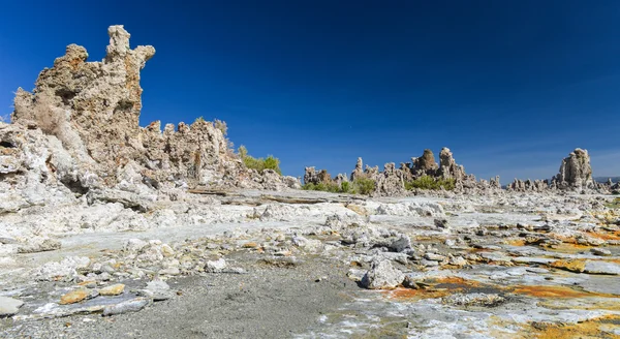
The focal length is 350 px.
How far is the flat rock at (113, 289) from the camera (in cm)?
499.2
